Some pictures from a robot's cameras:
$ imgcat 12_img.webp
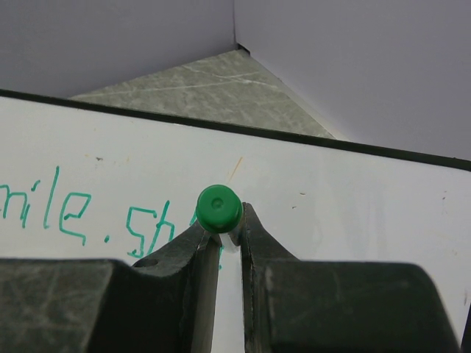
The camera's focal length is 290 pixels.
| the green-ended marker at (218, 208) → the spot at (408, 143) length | 39.5 centimeters |
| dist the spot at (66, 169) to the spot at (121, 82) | 50.3 centimeters |
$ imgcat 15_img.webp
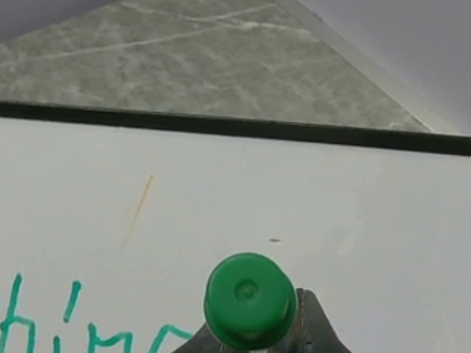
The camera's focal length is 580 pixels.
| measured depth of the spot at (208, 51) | 58.5 centimeters |
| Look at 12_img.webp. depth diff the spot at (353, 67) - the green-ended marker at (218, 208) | 34.1 centimeters |
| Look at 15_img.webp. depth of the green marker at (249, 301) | 9.3 centimeters |
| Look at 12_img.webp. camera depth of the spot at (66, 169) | 21.1 centimeters |
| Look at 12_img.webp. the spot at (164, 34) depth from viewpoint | 63.4 centimeters |
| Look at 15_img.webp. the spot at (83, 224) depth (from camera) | 20.8 centimeters |
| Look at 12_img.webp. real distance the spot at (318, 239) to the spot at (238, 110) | 39.5 centimeters |
